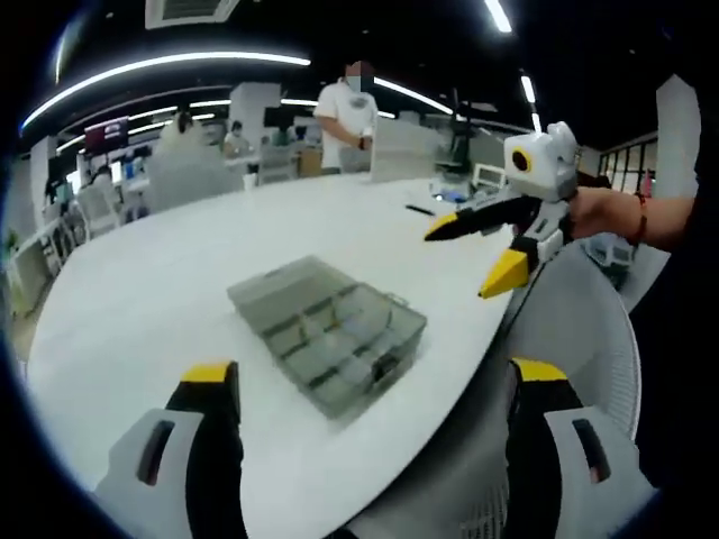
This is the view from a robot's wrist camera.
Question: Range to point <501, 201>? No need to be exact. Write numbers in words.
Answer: Two hundred thirty-five millimetres.

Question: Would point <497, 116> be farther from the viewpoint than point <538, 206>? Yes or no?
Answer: Yes.

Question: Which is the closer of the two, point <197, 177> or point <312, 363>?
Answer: Point <312, 363>.

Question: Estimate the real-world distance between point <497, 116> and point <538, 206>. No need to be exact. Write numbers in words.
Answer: Five thousand five hundred ninety-nine millimetres.

